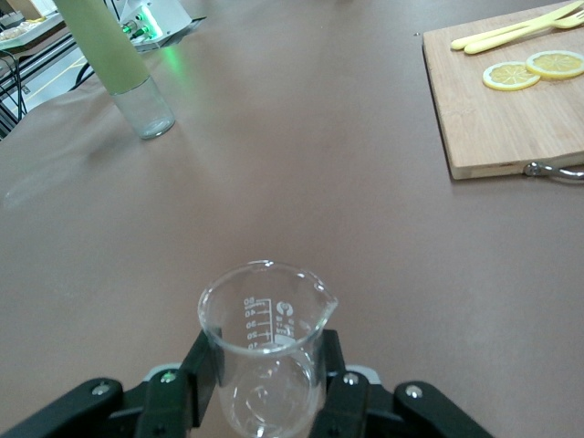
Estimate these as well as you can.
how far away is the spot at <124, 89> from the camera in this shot 53 cm
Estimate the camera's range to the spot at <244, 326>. 17 cm
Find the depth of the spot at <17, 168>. 65 cm
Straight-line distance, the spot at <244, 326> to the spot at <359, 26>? 67 cm
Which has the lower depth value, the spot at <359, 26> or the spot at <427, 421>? the spot at <427, 421>
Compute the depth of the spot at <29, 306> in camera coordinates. 38 cm
